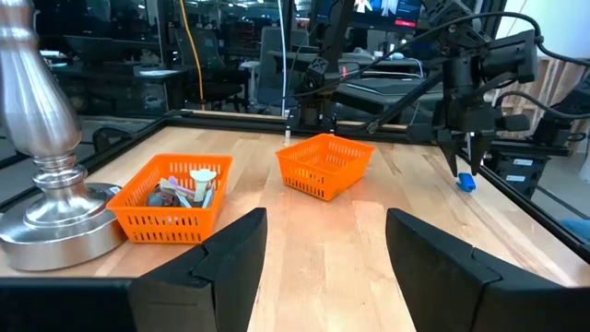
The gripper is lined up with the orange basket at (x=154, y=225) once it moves 17 cm left and 12 cm down.
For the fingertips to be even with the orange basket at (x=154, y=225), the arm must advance 19 cm.
